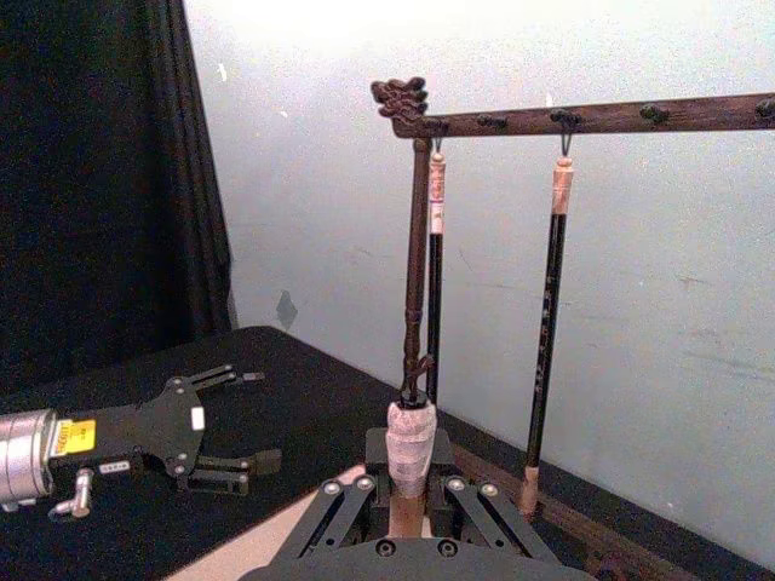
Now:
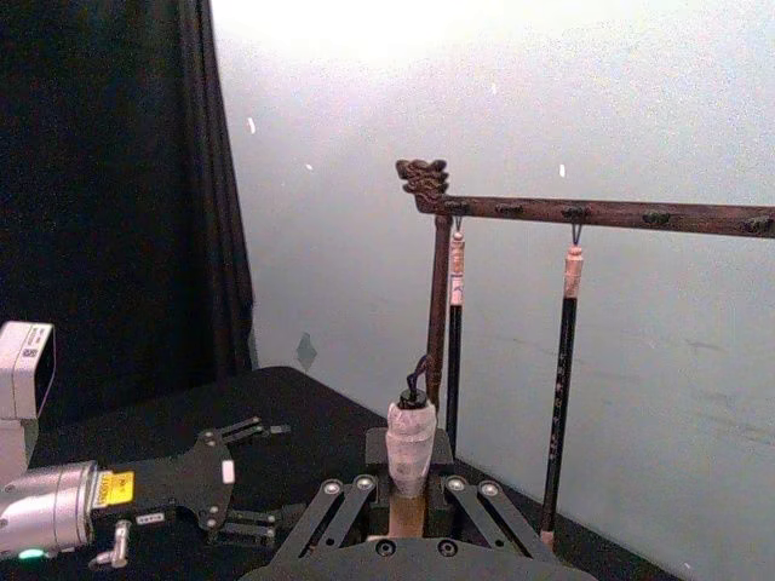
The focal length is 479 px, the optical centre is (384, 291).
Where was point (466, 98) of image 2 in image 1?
[448, 27]
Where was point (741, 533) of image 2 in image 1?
[726, 469]
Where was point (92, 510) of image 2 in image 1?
[50, 459]
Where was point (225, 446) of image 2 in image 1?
[195, 393]
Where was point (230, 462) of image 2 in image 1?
[200, 410]
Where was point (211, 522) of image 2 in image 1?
[179, 469]
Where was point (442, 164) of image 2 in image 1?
[421, 81]
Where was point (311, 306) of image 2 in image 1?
[290, 263]
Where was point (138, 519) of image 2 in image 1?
[101, 468]
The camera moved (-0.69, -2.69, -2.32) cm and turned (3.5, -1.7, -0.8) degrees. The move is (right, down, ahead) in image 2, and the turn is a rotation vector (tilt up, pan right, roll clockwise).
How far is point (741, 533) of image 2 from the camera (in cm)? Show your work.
Same point in image 1: (726, 469)
Lens distortion: small
Without the rotation = (726, 469) rotated by (-3.5, 1.7, 0.8) degrees = (754, 513)
Disparity in y = 513 − 533 = -20 px
Pixels from centre = 513 − 291 = 222 px
Depth = (focal length × move down − pixels from centre × move ahead) / disparity = (479 × (-2.69) − 222 × (-2.32)) / (-20) = (-1288.51 − (-515.04)) / (-20) = -773.47 / (-20) = 38.7 cm
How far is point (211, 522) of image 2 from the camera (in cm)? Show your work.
Same point in image 1: (179, 469)
Lens distortion: small
Without the rotation = (179, 469) rotated by (-3.5, 1.7, 0.8) degrees = (188, 498)
Disparity in y = 498 − 522 = -24 px
Pixels from centre = 498 − 291 = 207 px
Depth = (focal length × move down − pixels from centre × move ahead) / disparity = (479 × (-2.69) − 207 × (-2.32)) / (-24) = (-1288.51 − (-480.24)) / (-24) = -808.27 / (-24) = 33.7 cm
